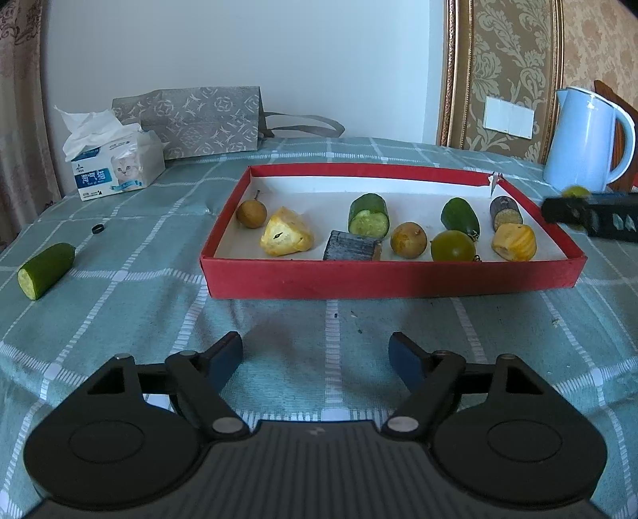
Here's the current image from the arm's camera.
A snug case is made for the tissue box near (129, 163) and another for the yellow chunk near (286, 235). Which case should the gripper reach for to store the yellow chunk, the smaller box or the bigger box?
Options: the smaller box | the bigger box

the smaller box

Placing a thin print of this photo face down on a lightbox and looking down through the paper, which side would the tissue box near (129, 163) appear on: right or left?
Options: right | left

right

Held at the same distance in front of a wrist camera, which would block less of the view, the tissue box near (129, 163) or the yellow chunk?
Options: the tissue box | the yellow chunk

the yellow chunk

